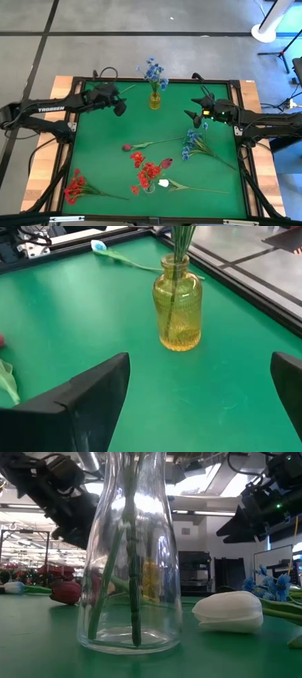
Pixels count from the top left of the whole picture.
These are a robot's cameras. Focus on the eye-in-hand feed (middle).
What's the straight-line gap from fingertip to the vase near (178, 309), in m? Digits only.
0.16
